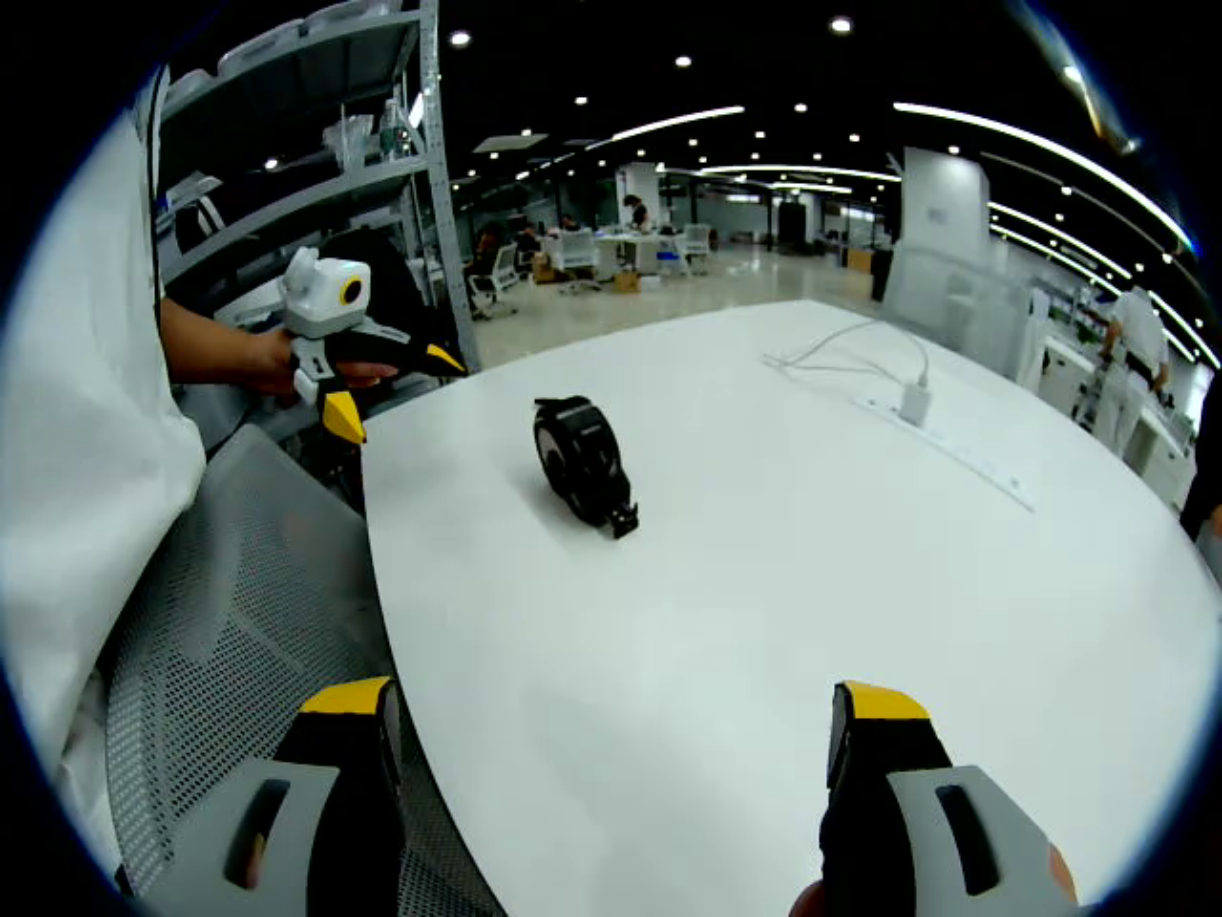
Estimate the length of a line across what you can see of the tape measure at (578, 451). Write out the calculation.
Real span ≈ 9.9 cm
Opposite edges: (563, 400), (600, 524)
Apparent span = √((600 - 563)² + (524 - 400)²) = 129 px
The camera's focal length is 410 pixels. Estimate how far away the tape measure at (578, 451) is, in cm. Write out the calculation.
Distance from the camera = focal length × real span / apparent span = 410 × 9.9 / 129 = 31.5 cm
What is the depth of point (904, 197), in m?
2.592
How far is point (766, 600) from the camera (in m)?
0.249
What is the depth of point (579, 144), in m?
4.163
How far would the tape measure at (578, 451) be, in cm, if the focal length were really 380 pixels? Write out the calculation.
Distance from the camera = focal length × real span / apparent span = 380 × 9.9 / 129 = 29.2 cm
